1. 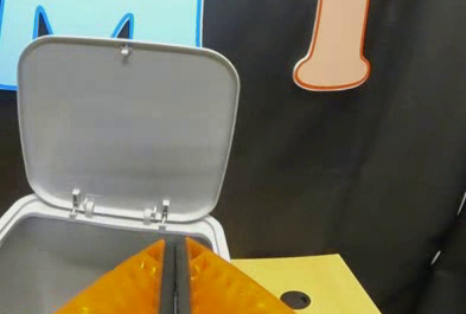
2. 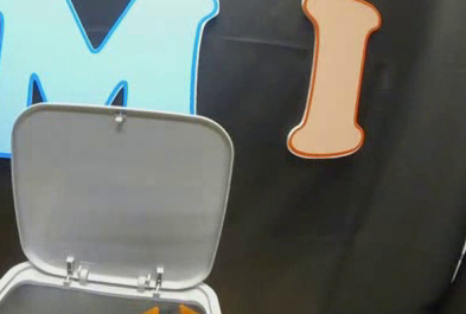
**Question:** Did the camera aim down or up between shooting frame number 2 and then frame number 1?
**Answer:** down

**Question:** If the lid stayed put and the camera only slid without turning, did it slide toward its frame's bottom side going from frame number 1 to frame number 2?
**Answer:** no

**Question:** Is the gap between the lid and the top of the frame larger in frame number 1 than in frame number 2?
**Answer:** no

